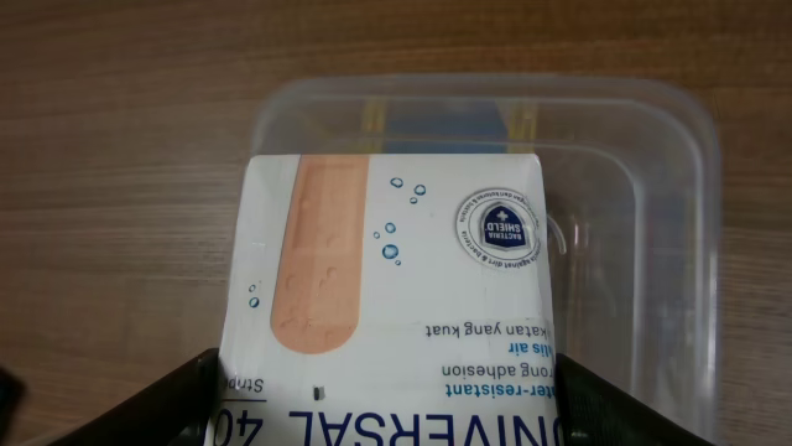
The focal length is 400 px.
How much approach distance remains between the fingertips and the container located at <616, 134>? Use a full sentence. Along the gripper's pointing direction, the container located at <616, 134> lies ahead of the fingertips by 13.0 centimeters.
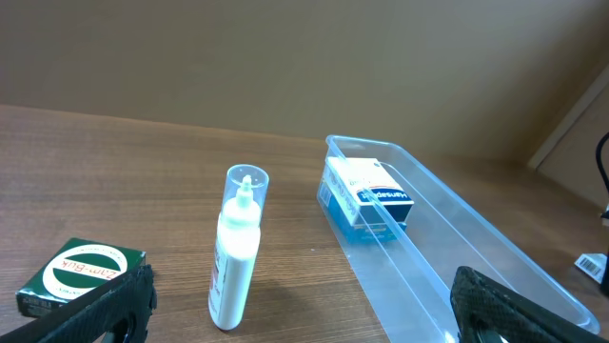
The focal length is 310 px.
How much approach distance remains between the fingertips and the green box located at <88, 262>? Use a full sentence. Along the gripper's pointing direction, the green box located at <88, 262> lies ahead of the fingertips by 12.3 centimeters.
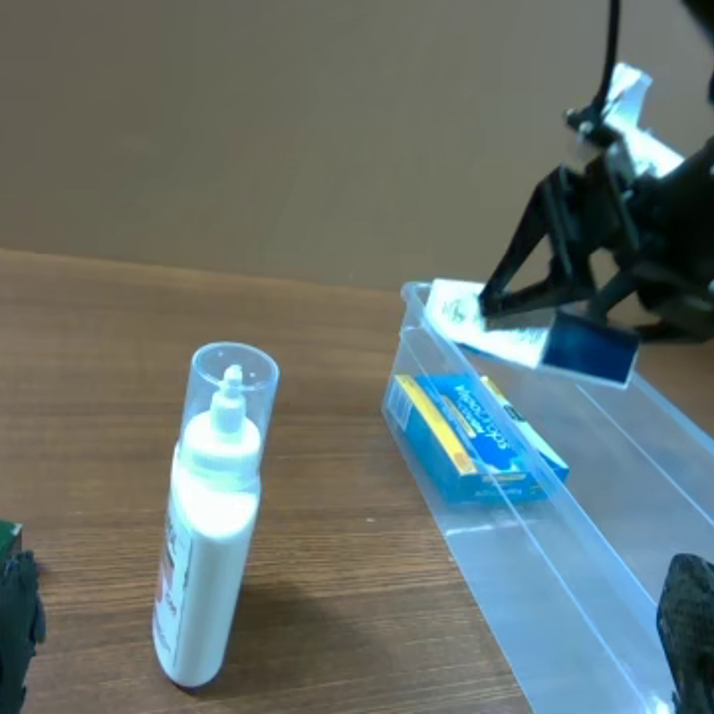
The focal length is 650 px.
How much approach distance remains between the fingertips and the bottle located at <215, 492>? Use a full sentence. Along the gripper's pointing direction, the bottle located at <215, 492> lies ahead of the fingertips by 10.2 centimeters.
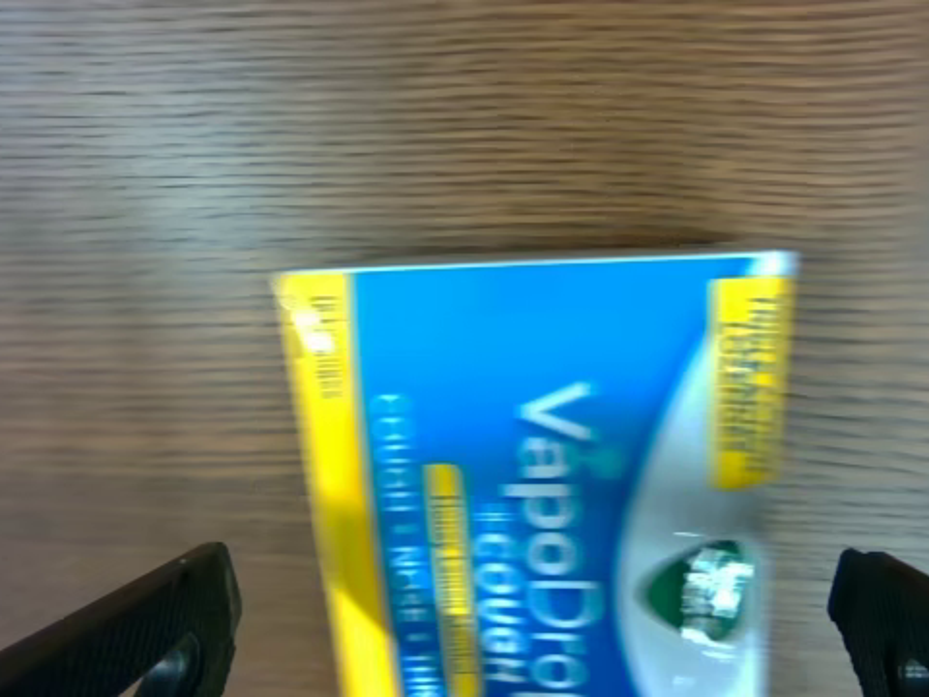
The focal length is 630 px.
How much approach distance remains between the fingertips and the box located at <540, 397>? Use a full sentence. Along the gripper's pointing direction, the box located at <540, 397> lies ahead of the fingertips by 1.5 centimeters.
